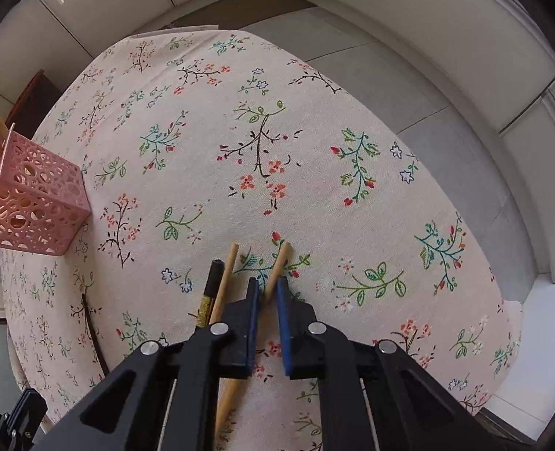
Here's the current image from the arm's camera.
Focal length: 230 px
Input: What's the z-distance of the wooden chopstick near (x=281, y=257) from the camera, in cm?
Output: approximately 12.5 cm
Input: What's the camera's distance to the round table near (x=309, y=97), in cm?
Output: approximately 14.8 cm
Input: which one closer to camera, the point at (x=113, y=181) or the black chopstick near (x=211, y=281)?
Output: the black chopstick near (x=211, y=281)
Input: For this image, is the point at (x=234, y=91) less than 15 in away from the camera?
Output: yes
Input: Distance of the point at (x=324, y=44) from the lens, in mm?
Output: approximately 492 mm
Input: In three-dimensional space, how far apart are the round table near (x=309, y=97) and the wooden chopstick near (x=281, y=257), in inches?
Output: approximately 4.6 in
